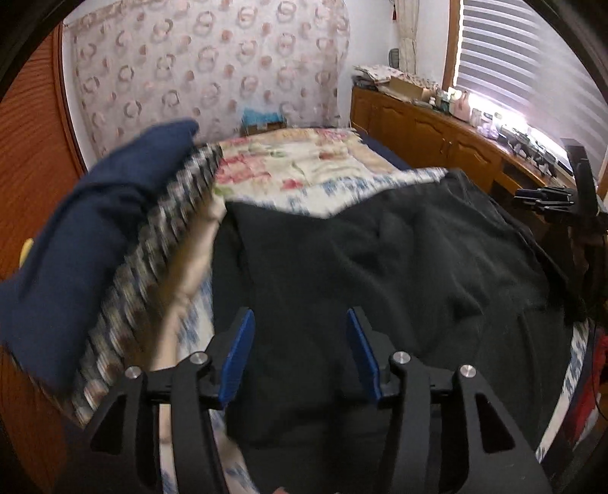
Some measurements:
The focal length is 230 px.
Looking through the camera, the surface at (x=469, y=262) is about two hundred fourteen millimetres away.
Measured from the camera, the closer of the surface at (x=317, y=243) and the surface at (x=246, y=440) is the surface at (x=246, y=440).
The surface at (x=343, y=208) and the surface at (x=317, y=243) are one hundred one millimetres apart.
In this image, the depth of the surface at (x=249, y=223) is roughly two hundred sixteen millimetres.
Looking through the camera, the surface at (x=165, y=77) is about one thousand one hundred fifty-eight millimetres away.
